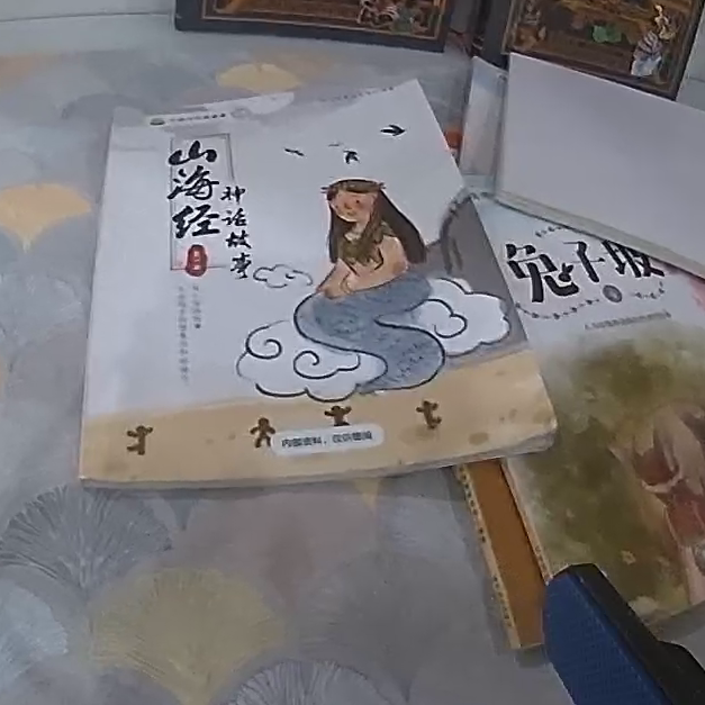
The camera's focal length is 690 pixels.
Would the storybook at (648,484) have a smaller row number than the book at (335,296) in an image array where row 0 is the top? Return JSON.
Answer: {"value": "no"}
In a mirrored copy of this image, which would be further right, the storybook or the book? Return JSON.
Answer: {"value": "the book"}
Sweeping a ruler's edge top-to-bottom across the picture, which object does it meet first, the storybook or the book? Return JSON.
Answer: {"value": "the book"}
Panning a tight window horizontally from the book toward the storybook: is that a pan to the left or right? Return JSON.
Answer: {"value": "right"}
